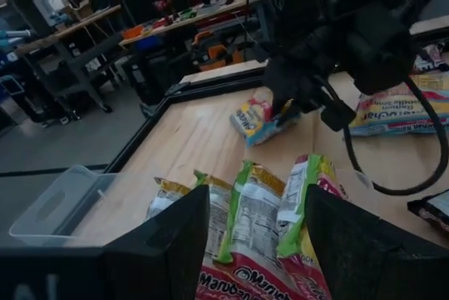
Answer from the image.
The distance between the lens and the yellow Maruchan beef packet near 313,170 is 219mm.
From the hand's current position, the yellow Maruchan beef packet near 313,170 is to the right.
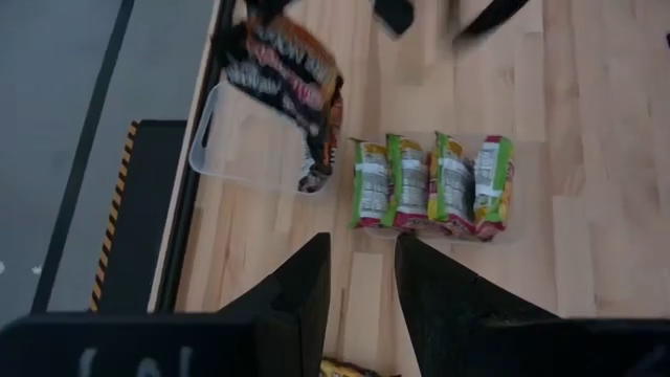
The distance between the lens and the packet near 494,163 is 375mm.
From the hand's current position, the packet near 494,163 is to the right.
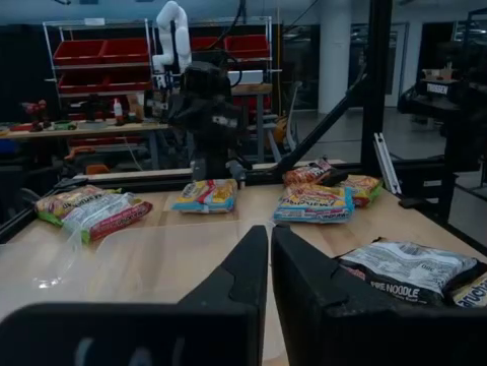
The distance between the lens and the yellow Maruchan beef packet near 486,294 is 337mm.
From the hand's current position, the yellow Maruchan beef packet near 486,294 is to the right.
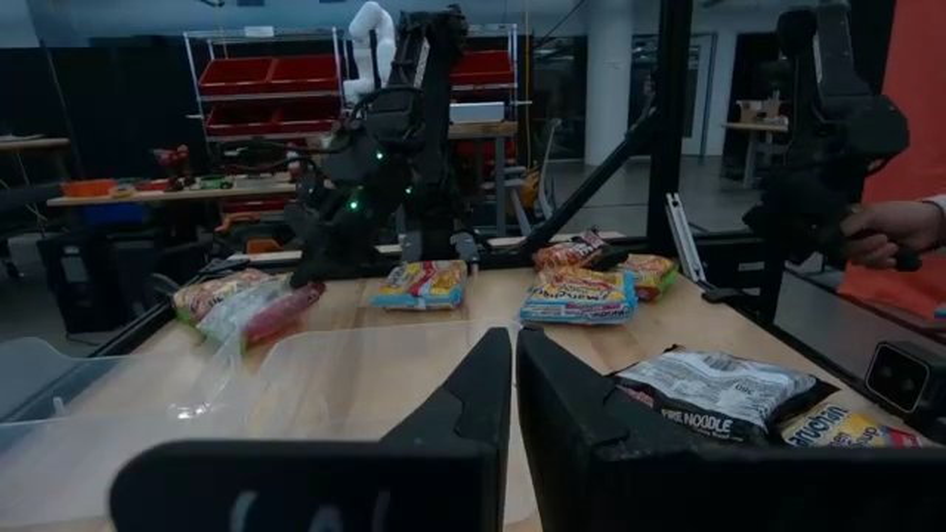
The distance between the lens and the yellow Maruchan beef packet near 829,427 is 337mm.
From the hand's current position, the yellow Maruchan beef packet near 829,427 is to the right.
